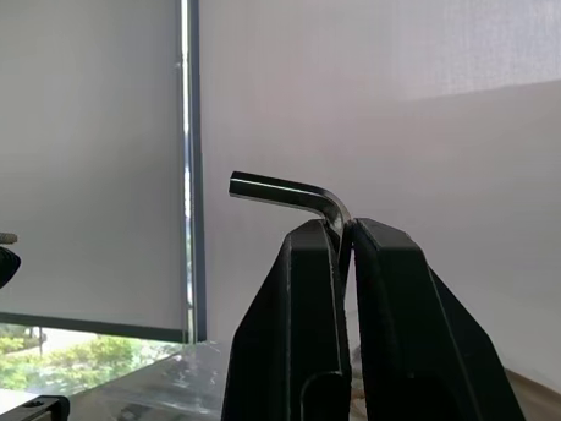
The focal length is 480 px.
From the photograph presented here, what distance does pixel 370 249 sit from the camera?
0.263ft

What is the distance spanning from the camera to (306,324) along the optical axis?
0.07 m

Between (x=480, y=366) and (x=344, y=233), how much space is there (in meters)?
0.04

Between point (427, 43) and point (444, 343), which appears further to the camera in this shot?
point (427, 43)

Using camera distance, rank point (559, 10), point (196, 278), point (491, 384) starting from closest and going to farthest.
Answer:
point (491, 384), point (559, 10), point (196, 278)

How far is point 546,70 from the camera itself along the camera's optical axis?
0.51 metres

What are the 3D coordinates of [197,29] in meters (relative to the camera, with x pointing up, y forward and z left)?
(0.270, 0.720, 0.125)

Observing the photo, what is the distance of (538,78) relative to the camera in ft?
1.68

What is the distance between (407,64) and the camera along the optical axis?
579mm

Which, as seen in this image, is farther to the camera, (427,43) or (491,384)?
(427,43)

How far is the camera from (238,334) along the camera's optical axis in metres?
0.07

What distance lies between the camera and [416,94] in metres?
0.58

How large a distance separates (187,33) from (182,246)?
0.33m

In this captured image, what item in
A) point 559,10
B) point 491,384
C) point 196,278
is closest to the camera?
point 491,384

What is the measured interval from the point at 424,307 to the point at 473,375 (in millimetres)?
11

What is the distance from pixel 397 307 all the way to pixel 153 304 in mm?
758

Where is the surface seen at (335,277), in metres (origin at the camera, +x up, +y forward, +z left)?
(-0.010, 0.074, -0.008)

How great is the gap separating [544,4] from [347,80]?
0.23 m

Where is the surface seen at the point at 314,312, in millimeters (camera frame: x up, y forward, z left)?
(-14, 66, -5)

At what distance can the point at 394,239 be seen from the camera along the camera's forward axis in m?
0.08

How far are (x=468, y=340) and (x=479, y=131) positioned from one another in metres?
0.53

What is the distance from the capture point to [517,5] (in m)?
0.52

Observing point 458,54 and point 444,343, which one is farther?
point 458,54
